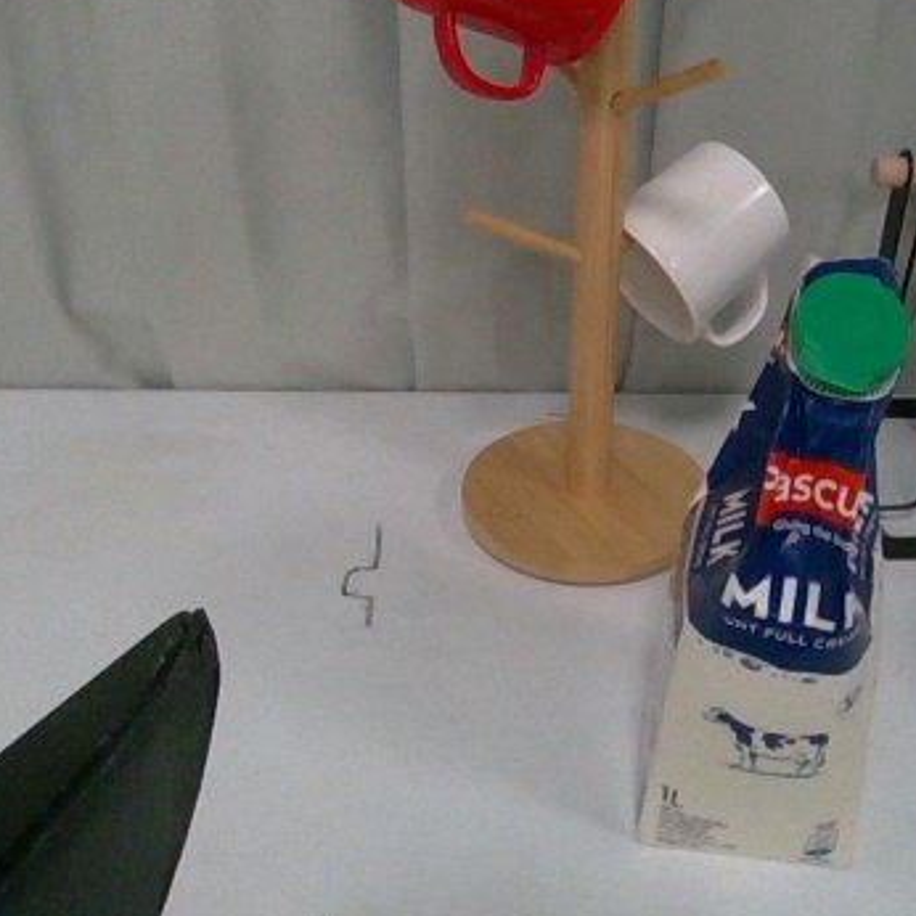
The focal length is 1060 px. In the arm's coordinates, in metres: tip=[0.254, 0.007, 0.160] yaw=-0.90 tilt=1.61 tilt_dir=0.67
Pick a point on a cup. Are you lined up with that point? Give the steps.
Cup: at (708, 223)
Where the gripper would land if lowered vertically: below the image
Offset right in the image ≈ 0.070 m
Offset up in the image ≈ 0.367 m
Image right, in the arm's axes = (cos(yaw), sin(yaw)) = (cos(-0.90), sin(-0.90)) = (0.622, -0.783)
Image up, in the arm's axes = (-sin(yaw), cos(yaw)) = (0.783, 0.622)
Move = offset right × image right + offset up × image up = 0.070 × (0.622, -0.783) + 0.367 × (0.783, 0.622) = (0.331, 0.173) m
New position = tip + move = (0.254, 0.007) + (0.331, 0.173) = (0.585, 0.180) m
Distance to move = √(0.331² + 0.173²) = 0.373 m
Lined up (within 0.02 m)? 0.373 ≥ 0.02, so no
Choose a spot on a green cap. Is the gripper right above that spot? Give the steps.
Green cap: at (848, 329)
Where the gripper would land if lowered vertically: below the image
Offset right in the image ≈ 0.072 m
Offset up in the image ≈ 0.165 m
Image right, in the arm's axes = (cos(yaw), sin(yaw)) = (cos(-0.90), sin(-0.90)) = (0.622, -0.783)
Image up, in the arm's axes = (-sin(yaw), cos(yaw)) = (0.783, 0.622)
Move = offset right × image right + offset up × image up = 0.072 × (0.622, -0.783) + 0.165 × (0.783, 0.622) = (0.174, 0.046) m
New position = tip + move = (0.254, 0.007) + (0.174, 0.046) = (0.428, 0.053) m
Distance to move = √(0.174² + 0.046²) = 0.180 m
Lined up (within 0.02 m)? 0.180 ≥ 0.02, so no
